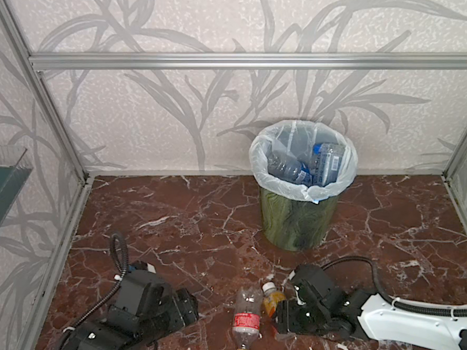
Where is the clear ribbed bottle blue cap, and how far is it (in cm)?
(330, 156), 91.3 cm
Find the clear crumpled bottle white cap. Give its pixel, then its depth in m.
(281, 163), 0.978 m
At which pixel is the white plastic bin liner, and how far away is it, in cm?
(302, 133), 98.8 cm
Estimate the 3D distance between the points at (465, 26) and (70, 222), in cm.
119.8
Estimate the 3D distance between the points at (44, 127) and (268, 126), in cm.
62.9
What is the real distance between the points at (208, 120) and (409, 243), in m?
0.672
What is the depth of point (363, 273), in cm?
101.3
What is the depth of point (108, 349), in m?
0.522
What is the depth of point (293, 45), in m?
0.967
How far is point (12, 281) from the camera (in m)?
0.933
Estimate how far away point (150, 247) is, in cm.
106.5
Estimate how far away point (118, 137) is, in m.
1.179
